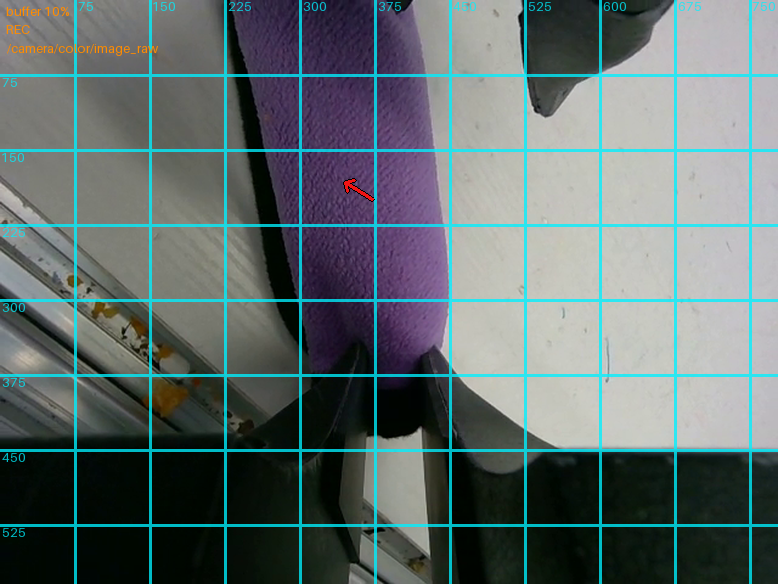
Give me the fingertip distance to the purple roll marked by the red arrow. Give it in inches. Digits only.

2

